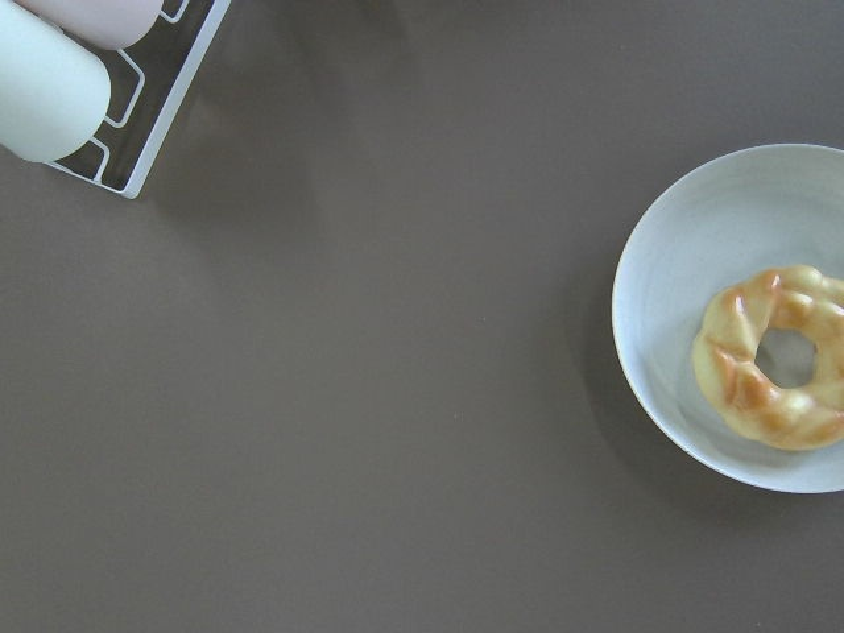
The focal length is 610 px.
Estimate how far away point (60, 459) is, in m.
0.411
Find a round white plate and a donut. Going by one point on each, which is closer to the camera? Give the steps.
Round white plate: pixel (757, 210), depth: about 36.7 cm
Donut: pixel (801, 418), depth: about 32.6 cm
Depths: 32.6 < 36.7
Closer: donut
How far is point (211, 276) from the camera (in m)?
0.414
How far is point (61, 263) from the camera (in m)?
0.429
